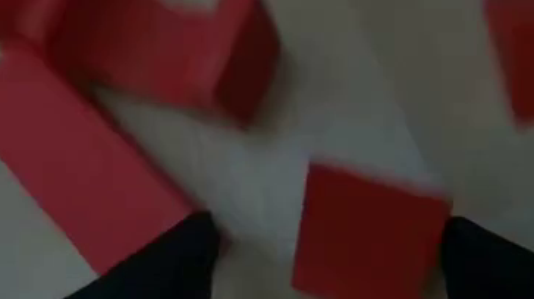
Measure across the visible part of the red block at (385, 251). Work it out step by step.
Real size ≈ 2.9 cm
Edge pixels: (299, 228), (433, 264)
Apparent size = √((433 − 299)² + (264 − 228)²) = 139 px
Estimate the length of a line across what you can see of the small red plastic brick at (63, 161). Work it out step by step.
Real size ≈ 3.0 cm
Edge pixels: (28, 191), (109, 122)
Apparent size = √((109 − 28)² + (191 − 122)²) = 106 px
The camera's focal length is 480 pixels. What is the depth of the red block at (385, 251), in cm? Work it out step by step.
Depth = focal length × real size ÷ apparent size = 480 × 2.9 ÷ 139 = 10.0 cm
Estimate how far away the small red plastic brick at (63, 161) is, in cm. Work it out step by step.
Depth = focal length × real size ÷ apparent size = 480 × 3.0 ÷ 106 = 13.6 cm
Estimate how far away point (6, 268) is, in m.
0.144
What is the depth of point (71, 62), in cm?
13.7
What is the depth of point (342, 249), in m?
0.103
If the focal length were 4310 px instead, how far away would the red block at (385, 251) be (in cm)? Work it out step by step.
Depth = focal length × real size ÷ apparent size = 4310 × 2.9 ÷ 139 = 89.9 cm
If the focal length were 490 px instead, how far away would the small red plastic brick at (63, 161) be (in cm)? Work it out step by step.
Depth = focal length × real size ÷ apparent size = 490 × 3.0 ÷ 106 = 13.9 cm
